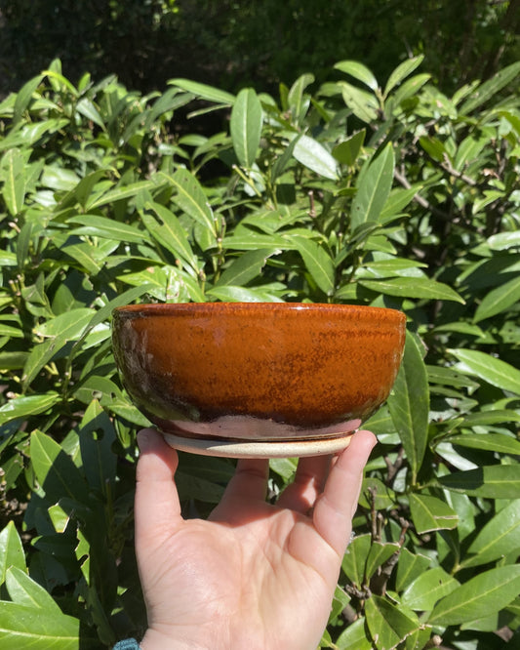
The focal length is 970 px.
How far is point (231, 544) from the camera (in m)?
0.601
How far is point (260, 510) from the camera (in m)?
0.625
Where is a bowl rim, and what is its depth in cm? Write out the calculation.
Position in the image: (256, 310)
Edge pixels: (115, 307), (405, 316)
Apparent size = sqrt((405 - 115)^2 + (316 - 307)^2) = 290 px
Actual size ≈ 14.3 cm
Distance from the camera = focal length * actual size / apparent size = 970 * 14.3 / 290 = 47.8 cm
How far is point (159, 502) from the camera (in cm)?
56.7
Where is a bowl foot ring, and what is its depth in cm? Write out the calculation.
Position in the image: (259, 447)
Edge pixels: (165, 439), (344, 447)
Apparent size = sqrt((344 - 165)^2 + (447 - 439)^2) = 179 px
Actual size ≈ 9.4 cm
Distance from the camera = focal length * actual size / apparent size = 970 * 9.4 / 179 = 50.9 cm
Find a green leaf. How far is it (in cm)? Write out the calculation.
Position in the image: (411, 405)
Edge pixels: (409, 333), (413, 481)
Apparent size = sqrt((413 - 409)^2 + (481 - 333)^2) = 148 px
Actual size ≈ 9.7 cm
Distance from the camera = focal length * actual size / apparent size = 970 * 9.7 / 148 = 63.6 cm
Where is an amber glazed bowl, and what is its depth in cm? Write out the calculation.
Position in the image: (259, 373)
Edge pixels: (118, 367), (396, 373)
Apparent size = sqrt((396 - 118)^2 + (373 - 367)^2) = 278 px
Actual size ≈ 13.9 cm
Distance from the camera = focal length * actual size / apparent size = 970 * 13.9 / 278 = 48.5 cm
